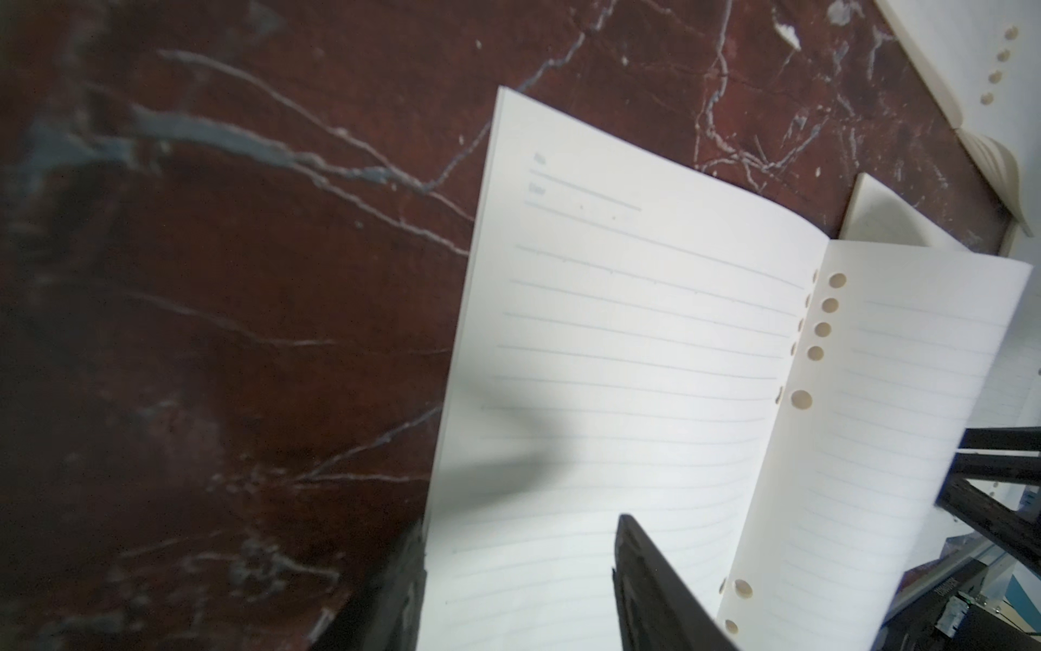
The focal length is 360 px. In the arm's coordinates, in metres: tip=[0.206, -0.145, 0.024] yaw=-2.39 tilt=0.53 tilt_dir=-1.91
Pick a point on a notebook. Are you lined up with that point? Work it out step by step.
Notebook: pixel (717, 374)
Where the gripper would land: (500, 500)
Error right in the picture ≈ 0.086 m
Error up in the picture ≈ 0.023 m
Picture right, in the arm's axes = (cos(yaw), sin(yaw)) = (cos(-2.39), sin(-2.39)) = (-0.731, -0.683)
Picture up, in the arm's axes = (-sin(yaw), cos(yaw)) = (0.683, -0.731)
Move = error right * picture right + error up * picture up = 0.086 * (-0.731, -0.683) + 0.023 * (0.683, -0.731) = (-0.047, -0.076) m
Target = tip + move = (0.206, -0.145) + (-0.047, -0.076) = (0.159, -0.221) m
Length of the move = sqrt((-0.047)^2 + (-0.076)^2) = 0.089 m
Lined up (within 0.02 m)? 0.089 >= 0.02, so no
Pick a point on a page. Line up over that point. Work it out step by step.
Page: pixel (641, 274)
Where the gripper would land: (500, 500)
Error right in the picture ≈ 0.046 m
Error up in the picture ≈ 0.060 m
Picture right, in the arm's axes = (cos(yaw), sin(yaw)) = (cos(-2.39), sin(-2.39)) = (-0.731, -0.683)
Picture up, in the arm's axes = (-sin(yaw), cos(yaw)) = (0.683, -0.731)
Move = error right * picture right + error up * picture up = 0.046 * (-0.731, -0.683) + 0.060 * (0.683, -0.731) = (0.007, -0.075) m
Target = tip + move = (0.206, -0.145) + (0.007, -0.075) = (0.213, -0.220) m
Length of the move = sqrt(0.007^2 + (-0.075)^2) = 0.075 m
Lined up to begin with (within 0.02 m)? 0.075 >= 0.02, so no
